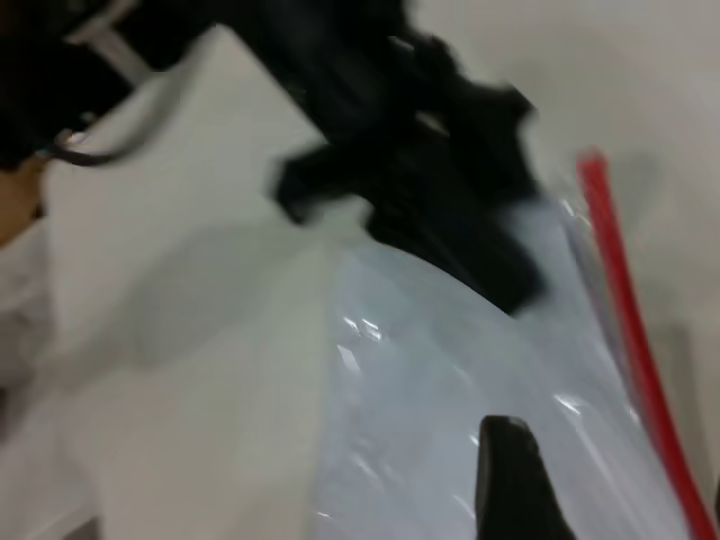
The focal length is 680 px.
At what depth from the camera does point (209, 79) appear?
2.319 ft

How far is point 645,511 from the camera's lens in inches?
12.39

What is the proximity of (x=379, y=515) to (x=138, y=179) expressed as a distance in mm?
442

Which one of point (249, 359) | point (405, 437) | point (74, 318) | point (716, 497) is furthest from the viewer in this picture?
point (74, 318)

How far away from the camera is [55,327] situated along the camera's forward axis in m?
0.624

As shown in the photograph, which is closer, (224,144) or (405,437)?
(405,437)

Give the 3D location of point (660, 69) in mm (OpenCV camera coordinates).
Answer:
(191, -129, 430)

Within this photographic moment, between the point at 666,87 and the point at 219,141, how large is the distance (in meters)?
0.386

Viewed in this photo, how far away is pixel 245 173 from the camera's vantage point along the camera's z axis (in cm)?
59.5

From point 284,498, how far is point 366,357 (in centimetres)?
9.9

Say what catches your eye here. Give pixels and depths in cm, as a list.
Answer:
- red zipper [630, 327]: 35.0 cm
- bag [450, 370]: 39.8 cm

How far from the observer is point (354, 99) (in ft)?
0.987

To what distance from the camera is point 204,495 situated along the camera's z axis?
448 mm

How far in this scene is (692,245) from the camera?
363 mm

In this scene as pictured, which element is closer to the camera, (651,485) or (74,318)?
(651,485)

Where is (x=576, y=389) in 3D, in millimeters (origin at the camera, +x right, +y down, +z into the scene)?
(115, 59, 356)

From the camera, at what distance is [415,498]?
373mm

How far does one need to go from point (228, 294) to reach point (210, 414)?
0.318ft
